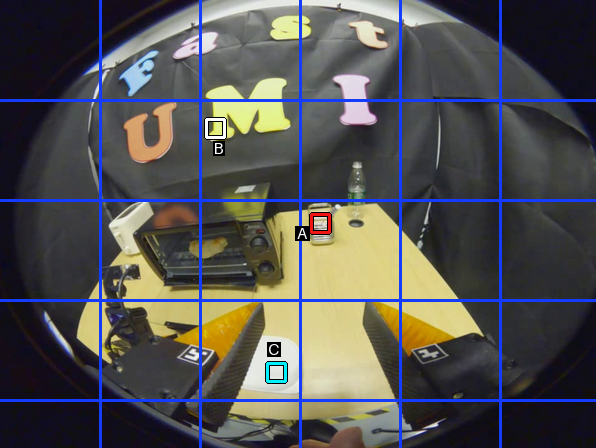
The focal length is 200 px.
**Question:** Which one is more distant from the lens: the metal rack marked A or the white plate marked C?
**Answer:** metal rack

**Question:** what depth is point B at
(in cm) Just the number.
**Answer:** 69.5

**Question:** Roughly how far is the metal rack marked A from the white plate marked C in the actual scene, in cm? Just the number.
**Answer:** 44.7

